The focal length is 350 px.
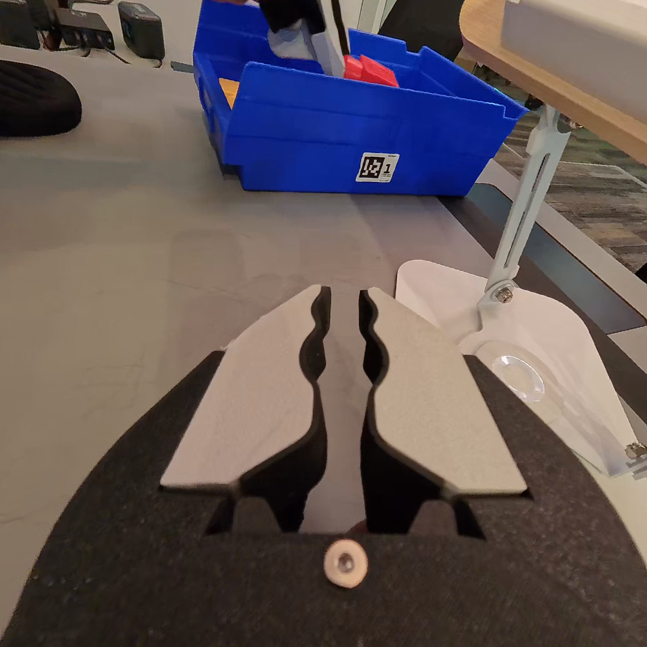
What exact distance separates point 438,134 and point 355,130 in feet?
0.29

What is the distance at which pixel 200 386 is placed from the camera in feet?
0.28

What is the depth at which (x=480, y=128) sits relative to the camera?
0.34m

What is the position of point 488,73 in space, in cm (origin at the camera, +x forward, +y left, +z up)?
(467.2, -227.2, 341.6)

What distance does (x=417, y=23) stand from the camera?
3.507 feet

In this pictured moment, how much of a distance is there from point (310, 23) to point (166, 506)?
1.144ft

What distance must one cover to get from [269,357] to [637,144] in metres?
0.14

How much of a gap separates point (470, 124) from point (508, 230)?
179 mm

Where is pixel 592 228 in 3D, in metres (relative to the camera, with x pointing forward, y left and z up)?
(2.226, -1.791, 0.626)

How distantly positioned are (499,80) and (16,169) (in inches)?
237.12

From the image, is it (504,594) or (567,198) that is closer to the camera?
(504,594)

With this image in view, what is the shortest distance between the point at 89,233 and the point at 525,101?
562.5 cm

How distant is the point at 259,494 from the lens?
65mm

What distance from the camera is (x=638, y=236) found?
2309 millimetres

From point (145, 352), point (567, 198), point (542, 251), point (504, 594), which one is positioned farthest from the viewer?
point (567, 198)

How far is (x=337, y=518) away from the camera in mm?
161

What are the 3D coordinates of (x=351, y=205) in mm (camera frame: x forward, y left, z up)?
(351, -30, 118)

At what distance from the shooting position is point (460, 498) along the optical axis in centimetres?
6.1

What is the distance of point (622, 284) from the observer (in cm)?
35.7

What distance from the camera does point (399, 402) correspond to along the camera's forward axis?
79mm

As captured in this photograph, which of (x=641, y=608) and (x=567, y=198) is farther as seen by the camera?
(x=567, y=198)

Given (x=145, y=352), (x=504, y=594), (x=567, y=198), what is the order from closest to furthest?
(x=504, y=594) → (x=145, y=352) → (x=567, y=198)

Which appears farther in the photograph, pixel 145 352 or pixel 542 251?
pixel 542 251
